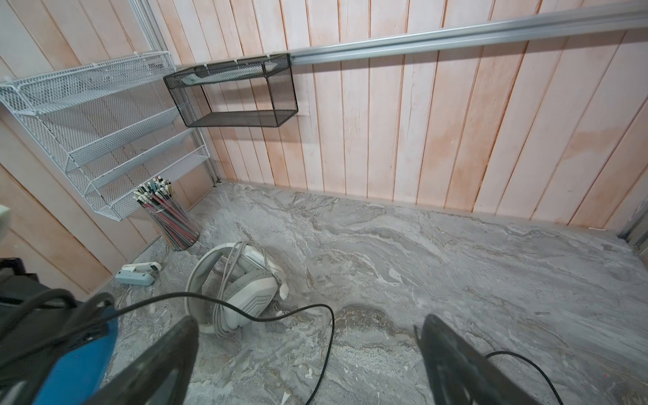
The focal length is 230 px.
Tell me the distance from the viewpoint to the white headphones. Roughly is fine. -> around 16 inches
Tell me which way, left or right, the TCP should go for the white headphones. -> left
